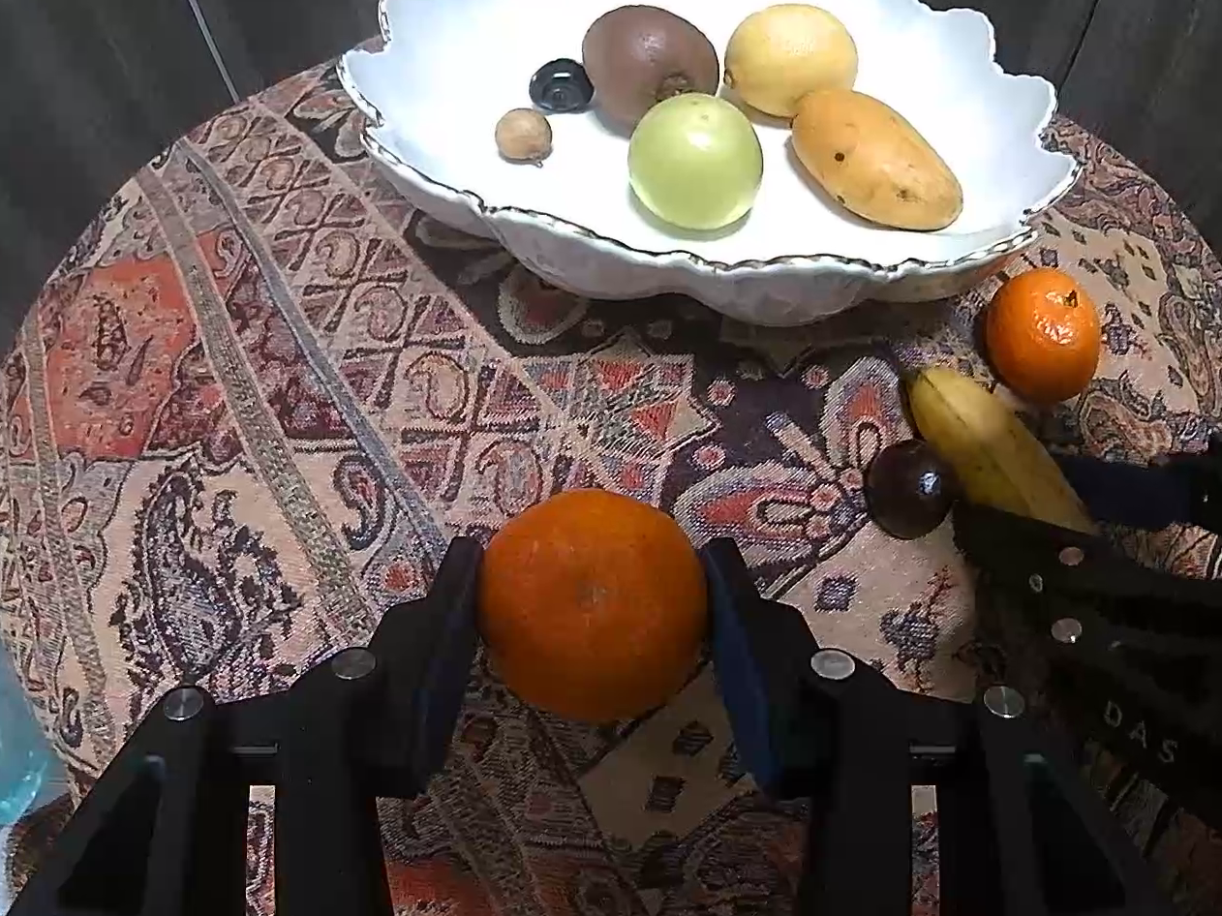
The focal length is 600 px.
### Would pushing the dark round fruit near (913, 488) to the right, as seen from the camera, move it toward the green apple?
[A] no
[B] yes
[A] no

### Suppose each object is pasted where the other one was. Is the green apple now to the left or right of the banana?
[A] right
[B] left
[A] right

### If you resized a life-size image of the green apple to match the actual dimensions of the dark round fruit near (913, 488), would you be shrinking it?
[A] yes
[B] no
[A] yes

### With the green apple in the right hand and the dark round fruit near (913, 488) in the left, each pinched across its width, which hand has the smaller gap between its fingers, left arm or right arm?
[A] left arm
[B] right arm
[A] left arm

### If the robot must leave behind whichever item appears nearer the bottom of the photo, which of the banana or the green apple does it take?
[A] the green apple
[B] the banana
[A] the green apple

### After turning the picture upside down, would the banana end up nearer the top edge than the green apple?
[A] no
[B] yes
[B] yes

